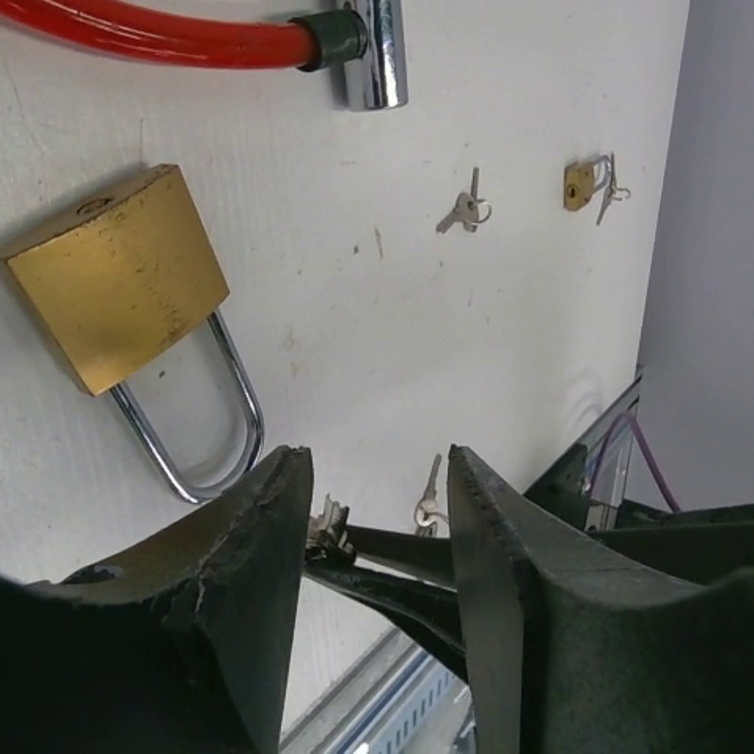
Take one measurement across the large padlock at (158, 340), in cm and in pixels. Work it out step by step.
Physical size ≈ 5.1 cm
Edges: (84, 388), (222, 301)
Apparent size = √((222 - 84)² + (388 - 301)²) = 163 px
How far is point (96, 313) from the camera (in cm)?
16.6
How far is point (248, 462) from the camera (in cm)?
24.0
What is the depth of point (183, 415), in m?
0.215
